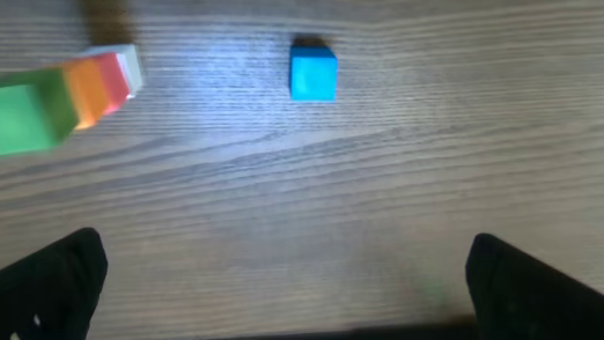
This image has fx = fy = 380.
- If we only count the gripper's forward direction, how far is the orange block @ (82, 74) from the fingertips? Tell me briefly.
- Still 8.2 cm.
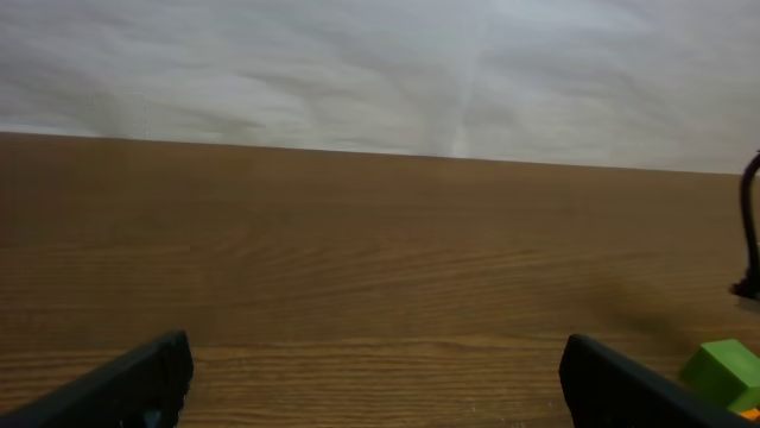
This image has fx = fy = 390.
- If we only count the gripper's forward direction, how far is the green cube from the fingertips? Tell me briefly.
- Still 13.8 cm.
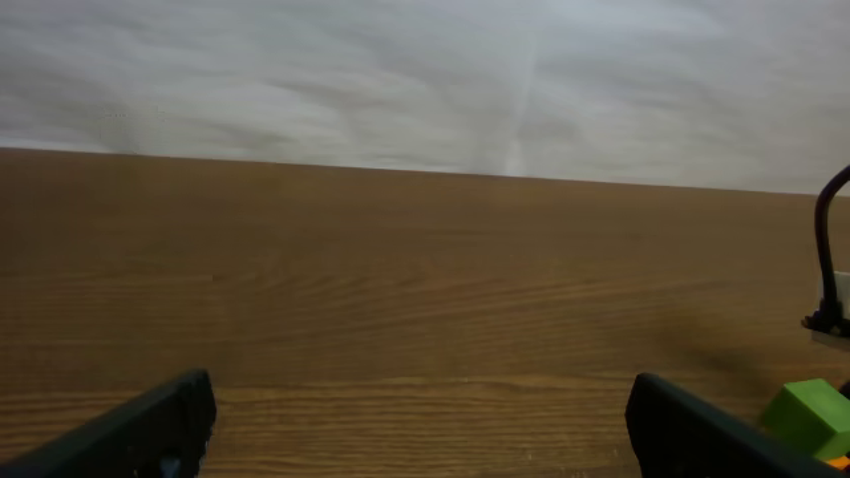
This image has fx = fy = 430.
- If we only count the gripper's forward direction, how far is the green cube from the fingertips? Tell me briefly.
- Still 12.9 cm.
